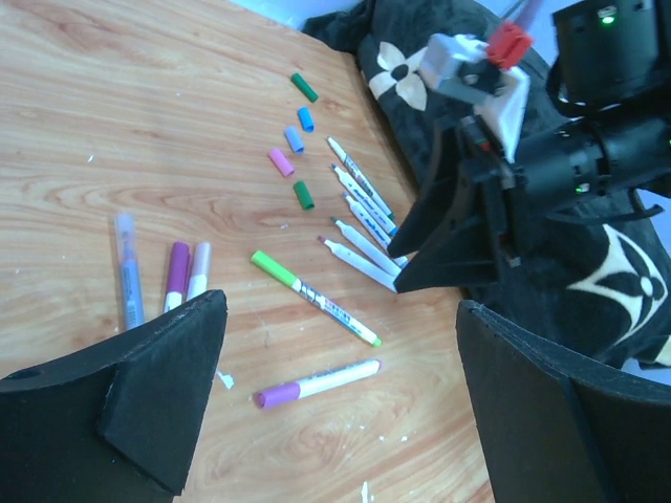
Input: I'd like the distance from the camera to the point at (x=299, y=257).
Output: It's 38.3 cm away.
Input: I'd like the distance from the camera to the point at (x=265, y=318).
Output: It's 32.7 cm away.
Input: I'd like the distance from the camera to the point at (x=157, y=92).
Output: It's 37.6 cm away.
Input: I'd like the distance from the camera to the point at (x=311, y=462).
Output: It's 28.9 cm away.
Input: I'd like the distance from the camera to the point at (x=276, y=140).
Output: It's 44.9 cm away.
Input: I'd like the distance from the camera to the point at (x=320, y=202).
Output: It's 44.3 cm away.
